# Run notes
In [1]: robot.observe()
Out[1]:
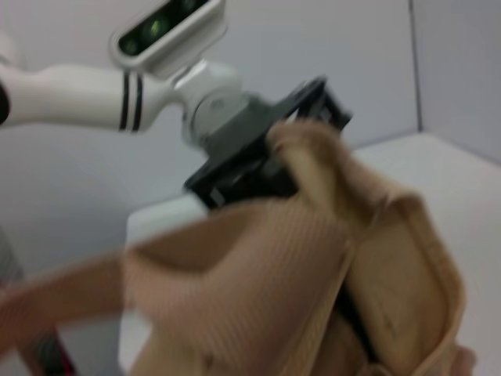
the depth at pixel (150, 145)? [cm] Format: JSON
{"answer_cm": 82.9}
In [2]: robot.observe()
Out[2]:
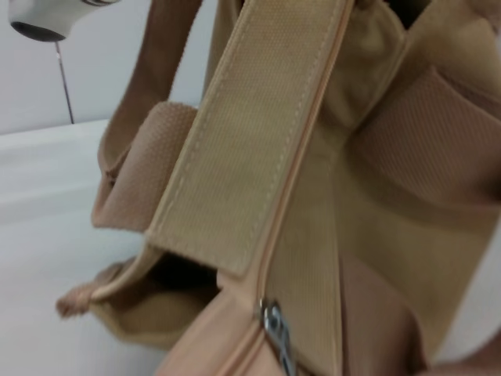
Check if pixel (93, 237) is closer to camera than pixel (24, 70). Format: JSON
{"answer": true}
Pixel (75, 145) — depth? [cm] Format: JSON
{"answer_cm": 77.5}
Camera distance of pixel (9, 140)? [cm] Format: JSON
{"answer_cm": 79.7}
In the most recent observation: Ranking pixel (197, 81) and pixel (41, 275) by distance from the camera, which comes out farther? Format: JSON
{"answer": "pixel (197, 81)"}
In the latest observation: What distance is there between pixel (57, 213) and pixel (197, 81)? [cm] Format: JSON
{"answer_cm": 47.7}
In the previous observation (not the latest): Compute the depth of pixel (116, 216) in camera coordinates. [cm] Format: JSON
{"answer_cm": 86.8}
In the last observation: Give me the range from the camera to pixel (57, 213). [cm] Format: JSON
{"answer_cm": 57.1}
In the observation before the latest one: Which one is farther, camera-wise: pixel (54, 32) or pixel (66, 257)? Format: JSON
{"answer": "pixel (66, 257)"}
